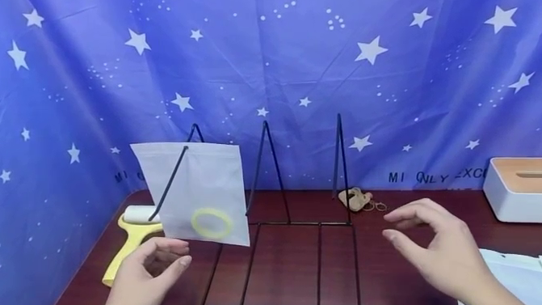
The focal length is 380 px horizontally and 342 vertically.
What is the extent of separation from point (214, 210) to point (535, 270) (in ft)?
1.802

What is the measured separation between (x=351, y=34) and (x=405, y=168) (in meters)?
0.375

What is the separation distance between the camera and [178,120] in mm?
745

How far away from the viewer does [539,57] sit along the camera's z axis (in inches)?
23.53

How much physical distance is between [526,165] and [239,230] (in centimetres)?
57.1

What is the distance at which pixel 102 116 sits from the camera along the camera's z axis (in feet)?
2.562

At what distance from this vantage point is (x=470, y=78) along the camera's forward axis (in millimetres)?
654

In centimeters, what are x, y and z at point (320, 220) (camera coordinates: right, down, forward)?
(10.0, 15.1, 75.8)

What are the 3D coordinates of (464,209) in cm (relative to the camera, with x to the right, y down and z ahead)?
(40.4, 13.0, 76.7)

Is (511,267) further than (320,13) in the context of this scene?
Yes

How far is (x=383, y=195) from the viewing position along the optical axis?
3.160 feet

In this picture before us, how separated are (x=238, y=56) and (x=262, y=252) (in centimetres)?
39.7

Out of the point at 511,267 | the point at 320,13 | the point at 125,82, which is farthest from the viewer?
the point at 125,82

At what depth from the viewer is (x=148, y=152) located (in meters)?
0.572

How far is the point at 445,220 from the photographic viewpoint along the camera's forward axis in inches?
17.32

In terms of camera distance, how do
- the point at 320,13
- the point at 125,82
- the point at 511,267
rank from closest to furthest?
the point at 320,13
the point at 511,267
the point at 125,82

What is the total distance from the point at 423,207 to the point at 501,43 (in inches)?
14.24

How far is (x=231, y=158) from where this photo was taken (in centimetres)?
56.2

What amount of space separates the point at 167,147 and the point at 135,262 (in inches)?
7.24

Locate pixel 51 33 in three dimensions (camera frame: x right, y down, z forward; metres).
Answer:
(-0.365, -0.220, 0.643)

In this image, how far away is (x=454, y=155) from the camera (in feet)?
2.430

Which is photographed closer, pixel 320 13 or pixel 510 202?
pixel 320 13
